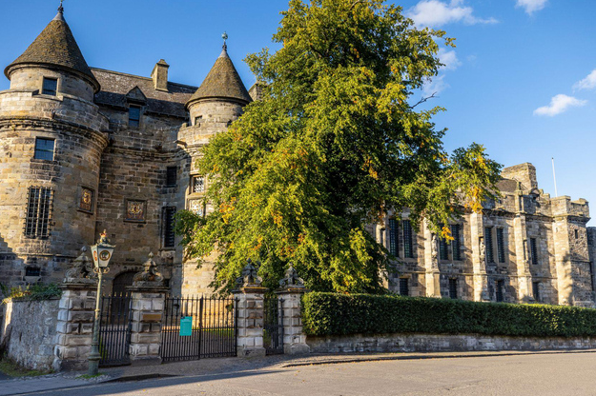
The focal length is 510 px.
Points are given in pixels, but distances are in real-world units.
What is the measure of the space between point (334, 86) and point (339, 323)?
28.1 feet

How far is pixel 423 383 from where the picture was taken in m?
11.1

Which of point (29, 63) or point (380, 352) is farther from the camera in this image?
point (29, 63)

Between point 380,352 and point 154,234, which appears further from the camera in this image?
point 154,234

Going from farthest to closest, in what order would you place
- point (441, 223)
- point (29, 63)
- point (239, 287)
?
point (29, 63)
point (441, 223)
point (239, 287)

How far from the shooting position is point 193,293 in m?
26.7

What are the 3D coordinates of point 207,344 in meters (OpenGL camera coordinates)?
(-3.08, -4.99, -17.66)

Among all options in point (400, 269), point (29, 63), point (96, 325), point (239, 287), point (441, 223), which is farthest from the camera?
point (400, 269)

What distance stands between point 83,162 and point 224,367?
17312 mm

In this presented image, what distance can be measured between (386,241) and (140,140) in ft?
58.4

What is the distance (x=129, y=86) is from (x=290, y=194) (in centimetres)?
2024

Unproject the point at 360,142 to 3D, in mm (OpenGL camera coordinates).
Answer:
(2414, 2136, -19639)

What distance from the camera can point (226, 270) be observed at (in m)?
18.6

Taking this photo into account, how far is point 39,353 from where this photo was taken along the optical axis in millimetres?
13831

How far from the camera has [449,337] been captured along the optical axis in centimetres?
2140

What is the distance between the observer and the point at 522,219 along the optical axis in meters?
41.7

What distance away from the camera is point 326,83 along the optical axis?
1905 centimetres

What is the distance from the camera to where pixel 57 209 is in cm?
2562

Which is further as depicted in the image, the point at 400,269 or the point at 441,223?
the point at 400,269

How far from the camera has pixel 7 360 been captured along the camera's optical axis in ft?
59.0

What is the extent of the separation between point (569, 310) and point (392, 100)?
1692cm

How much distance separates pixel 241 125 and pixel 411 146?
6.91 m

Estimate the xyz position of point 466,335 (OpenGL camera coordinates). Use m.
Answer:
(7.30, -5.95, -21.99)
